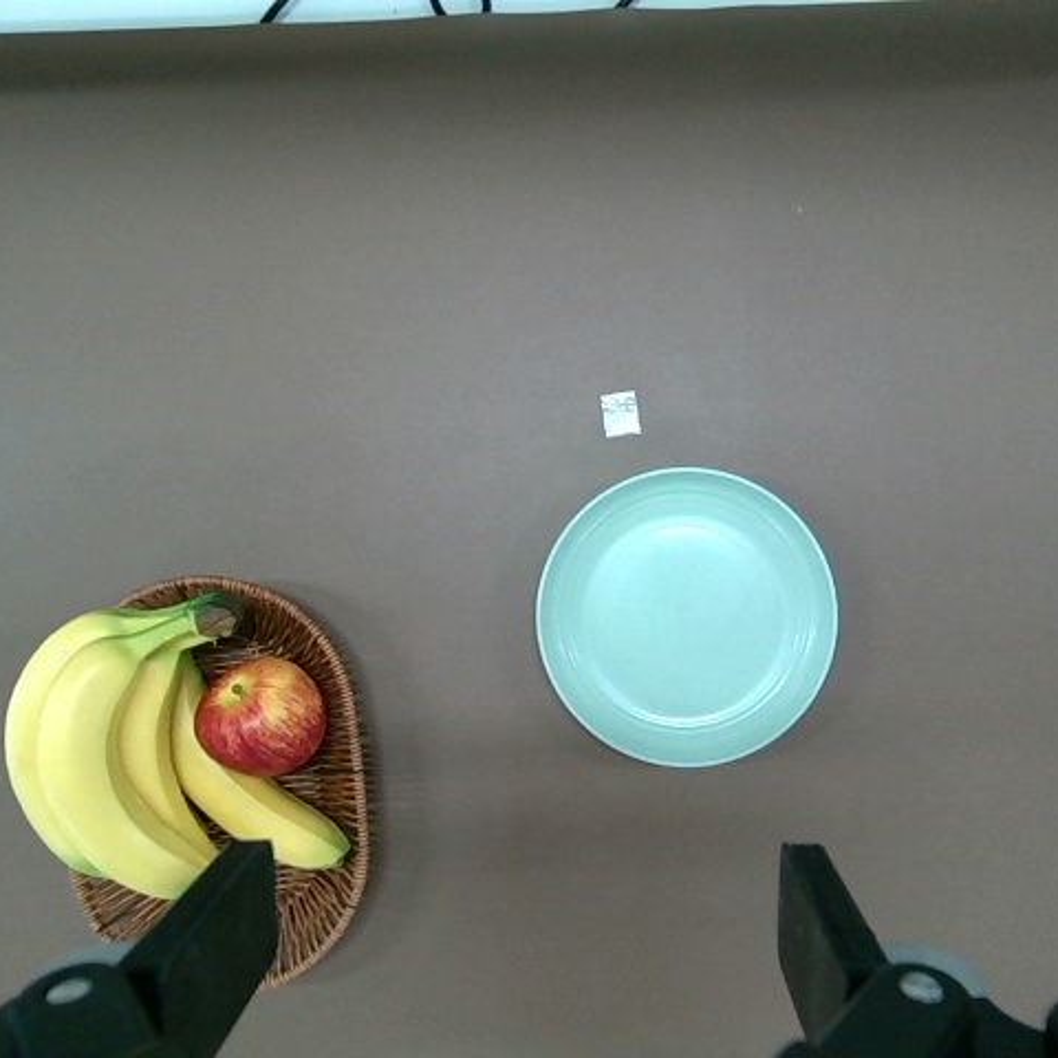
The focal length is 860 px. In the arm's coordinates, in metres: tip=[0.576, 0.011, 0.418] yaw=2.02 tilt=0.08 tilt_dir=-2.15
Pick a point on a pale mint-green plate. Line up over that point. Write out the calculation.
Pale mint-green plate: at (688, 596)
Where the gripper would land: (595, 616)
Gap right in the image ≈ 0.064 m
Gap up in the image ≈ 0.013 m
Image right, in the arm's axes = (cos(yaw), sin(yaw)) = (cos(2.02), sin(2.02)) = (-0.434, 0.901)
Image up, in the arm's axes = (-sin(yaw), cos(yaw)) = (-0.901, -0.434)
Move = gap right · image right + gap up · image up = 0.064 · (-0.434, 0.901) + 0.013 · (-0.901, -0.434) = (-0.039, 0.052) m
New position = tip + move = (0.576, 0.011) + (-0.039, 0.052) = (0.537, 0.063) m
Distance to move = √((-0.039)² + 0.052²) = 0.065 m
Lined up already (within 0.02 m)? 0.065 ≥ 0.02, so no
